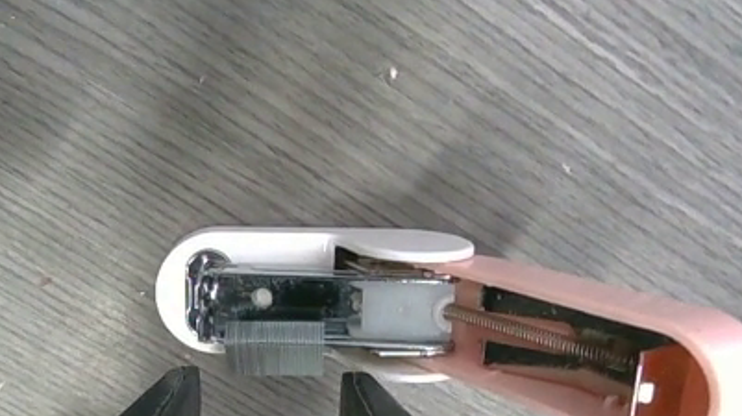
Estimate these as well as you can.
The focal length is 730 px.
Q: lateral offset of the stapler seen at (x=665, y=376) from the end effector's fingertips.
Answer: I'd say 0.060 m right.
